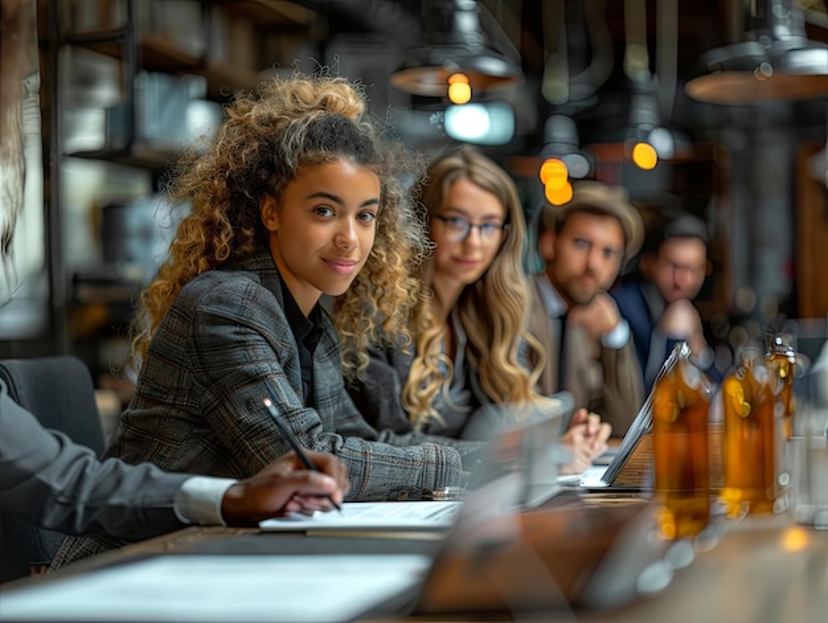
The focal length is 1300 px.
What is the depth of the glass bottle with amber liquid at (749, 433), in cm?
172.4
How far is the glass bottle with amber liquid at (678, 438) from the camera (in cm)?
164.0
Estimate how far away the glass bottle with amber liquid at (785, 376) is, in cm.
225.4
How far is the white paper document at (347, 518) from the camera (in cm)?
165.8
